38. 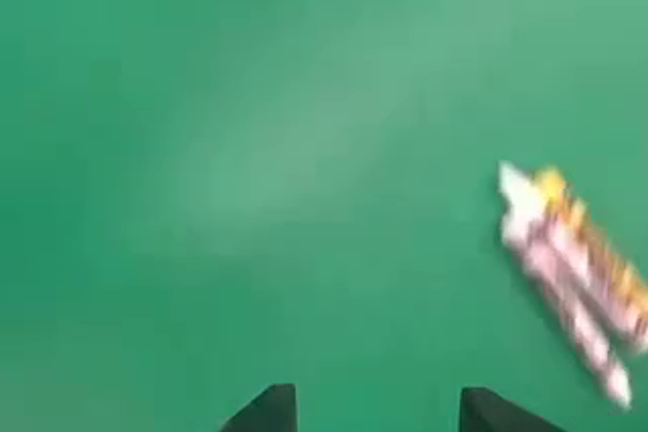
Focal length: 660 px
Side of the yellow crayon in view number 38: right.
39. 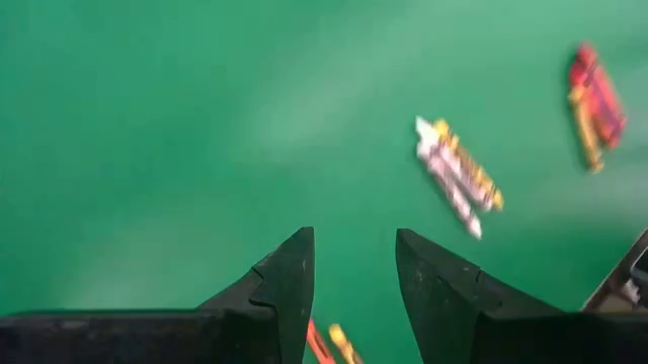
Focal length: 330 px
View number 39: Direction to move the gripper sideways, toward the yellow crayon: right.
